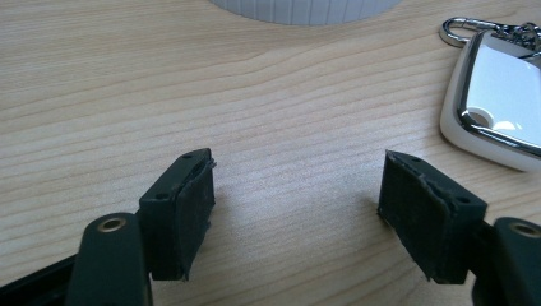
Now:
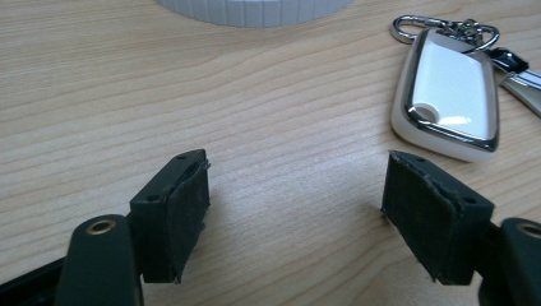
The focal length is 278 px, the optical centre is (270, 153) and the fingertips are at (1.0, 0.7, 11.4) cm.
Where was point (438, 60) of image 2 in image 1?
[493, 65]
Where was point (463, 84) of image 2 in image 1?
[520, 90]
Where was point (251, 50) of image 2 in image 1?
[297, 47]
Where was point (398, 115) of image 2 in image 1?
[449, 118]
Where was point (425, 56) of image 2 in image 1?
[479, 60]
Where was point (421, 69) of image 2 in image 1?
[475, 73]
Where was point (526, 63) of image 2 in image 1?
out of view
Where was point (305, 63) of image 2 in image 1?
[351, 62]
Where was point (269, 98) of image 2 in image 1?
[315, 96]
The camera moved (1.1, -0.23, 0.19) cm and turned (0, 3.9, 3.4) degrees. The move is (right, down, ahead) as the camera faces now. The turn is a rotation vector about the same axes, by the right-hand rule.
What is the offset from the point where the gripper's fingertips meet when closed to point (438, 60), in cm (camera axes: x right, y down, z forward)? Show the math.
Same point in image 1: (493, 65)
Lens distortion: small
With the camera's turn undone = (493, 65) rotated by (0, -3.9, -3.4) degrees = (458, 57)
Parallax in x = 458 - 438 = 20 px
Pixels from centre = 458 - 270 = 188 px
Depth = (focal length * move right - pixels from centre * move ahead) / parallax = (278 * 1.1 - 188 * 0.19) / 20 = (305.8 - 35.72) / 20 = 270.08 / 20 = 13.5 cm
Right of the camera = (x - centre x) * depth / focal length = (438 - 270) * 13.5 / 278 = 8.2 cm
Down from the camera = (y - centre y) * depth / focal length = (60 - 153) * 13.5 / 278 = -4.5 cm
From the fingertips = (right, down, depth) - fingertips = (8.2, -4.5, 13.5) - (1.0, 0.7, 11.4) = (7.2, -5.2, 2.1) cm
If I closed now, would that point be between the fingertips? no
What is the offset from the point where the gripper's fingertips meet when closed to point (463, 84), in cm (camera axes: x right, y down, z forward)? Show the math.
Same point in image 1: (520, 90)
Lens distortion: small
With the camera's turn undone = (520, 90) rotated by (0, -3.9, -3.4) degrees = (484, 80)
Parallax in x = 484 - 463 = 21 px
Pixels from centre = 484 - 270 = 214 px
Depth = (focal length * move right - pixels from centre * move ahead) / parallax = (278 * 1.1 - 214 * 0.19) / 21 = (305.8 - 40.66) / 21 = 265.14 / 21 = 12.6 cm
Right of the camera ≈ 8.9 cm
Down from the camera ≈ -3.1 cm
From the fingertips = (right, down, depth) - fingertips = (8.9, -3.1, 12.6) - (1.0, 0.7, 11.4) = (7.9, -3.8, 1.2) cm
If I closed now, would that point be between the fingertips? no
